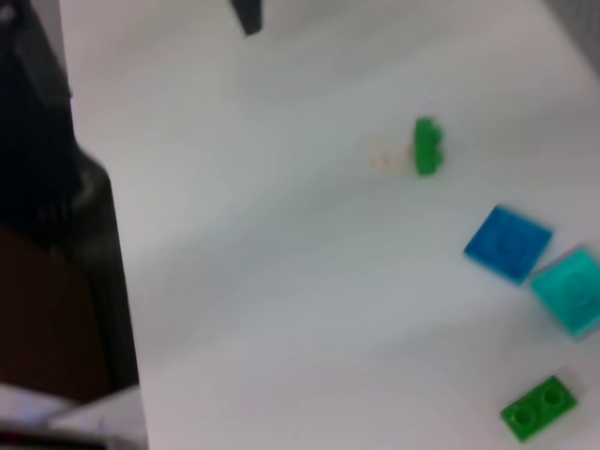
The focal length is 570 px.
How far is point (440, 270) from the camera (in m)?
0.308
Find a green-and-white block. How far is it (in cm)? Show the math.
Pixel: (427, 144)
Edges: (414, 146), (440, 146)
Size in the image = 440 - 414 = 26 px
True size ≈ 1.6 cm
Distance = focal length · true size / size in the image = 570 · 1.6 / 26 = 35.1 cm
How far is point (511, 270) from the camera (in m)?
0.286
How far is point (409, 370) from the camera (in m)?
0.290
